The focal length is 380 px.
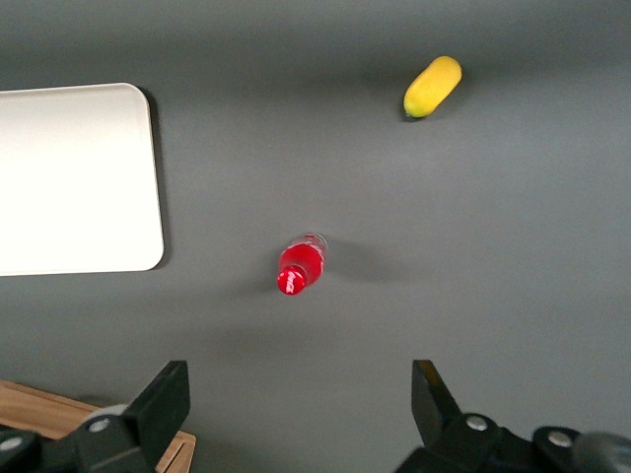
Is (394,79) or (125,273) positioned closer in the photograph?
(394,79)

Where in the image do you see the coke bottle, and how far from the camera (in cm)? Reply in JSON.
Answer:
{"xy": [301, 265], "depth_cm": 39.8}

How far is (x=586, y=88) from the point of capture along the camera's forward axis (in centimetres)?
50.4

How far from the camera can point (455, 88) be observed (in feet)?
1.679

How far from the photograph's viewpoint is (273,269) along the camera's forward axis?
559 mm

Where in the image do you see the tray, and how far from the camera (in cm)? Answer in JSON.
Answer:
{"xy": [74, 178], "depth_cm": 55.5}

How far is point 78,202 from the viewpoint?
56.0 cm

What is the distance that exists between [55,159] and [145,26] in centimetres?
23.3

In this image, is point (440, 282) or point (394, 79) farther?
point (440, 282)

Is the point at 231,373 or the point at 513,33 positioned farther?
the point at 231,373

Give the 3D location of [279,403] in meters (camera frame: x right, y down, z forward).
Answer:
(-0.063, 0.259, 0.587)

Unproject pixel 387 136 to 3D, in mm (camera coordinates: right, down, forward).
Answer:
(94, -139, 525)

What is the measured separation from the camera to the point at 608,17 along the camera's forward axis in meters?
0.491

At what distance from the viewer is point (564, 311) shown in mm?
546

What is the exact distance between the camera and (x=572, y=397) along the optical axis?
0.563m

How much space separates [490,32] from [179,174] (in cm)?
46.9

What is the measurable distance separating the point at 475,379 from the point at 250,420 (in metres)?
0.351

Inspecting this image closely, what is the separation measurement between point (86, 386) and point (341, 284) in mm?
442

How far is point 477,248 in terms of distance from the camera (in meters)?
0.540
